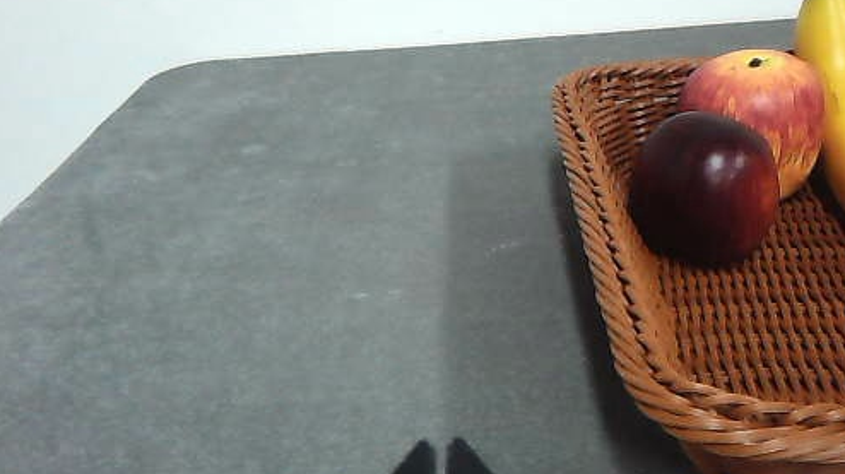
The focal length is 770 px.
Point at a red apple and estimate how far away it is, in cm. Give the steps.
Pixel: (765, 88)
Opposite edges: (711, 58), (819, 151)
Span in pixels = sqrt((819 - 711)^2 + (151 - 58)^2) = 143 px
Physical span ≈ 6.7 cm
Depth = focal length * physical span / span in pixels = 770 * 6.7 / 143 = 36.1 cm
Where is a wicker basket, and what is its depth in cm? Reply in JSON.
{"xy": [811, 377], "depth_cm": 28.2}
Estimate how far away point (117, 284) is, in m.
0.39
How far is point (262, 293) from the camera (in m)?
0.38
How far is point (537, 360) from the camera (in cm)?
32.0
